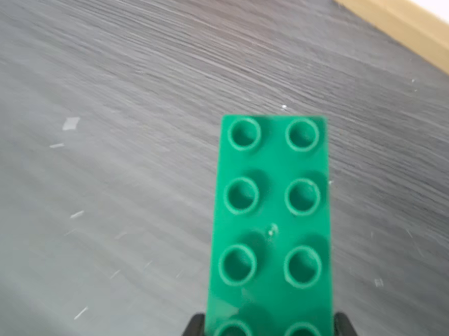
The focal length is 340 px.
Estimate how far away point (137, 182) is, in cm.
23.1
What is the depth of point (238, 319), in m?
0.078
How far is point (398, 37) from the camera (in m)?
0.236
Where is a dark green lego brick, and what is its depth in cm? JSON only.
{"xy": [271, 287], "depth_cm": 7.9}
